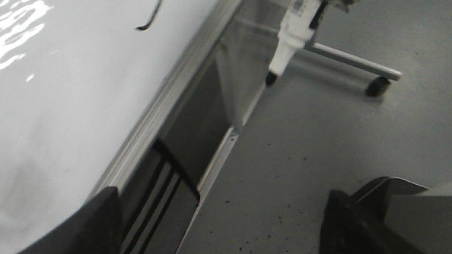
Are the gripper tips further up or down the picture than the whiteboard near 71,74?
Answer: Down.
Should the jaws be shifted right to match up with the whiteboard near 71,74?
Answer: No.
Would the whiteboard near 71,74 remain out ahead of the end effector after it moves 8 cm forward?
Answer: Yes.
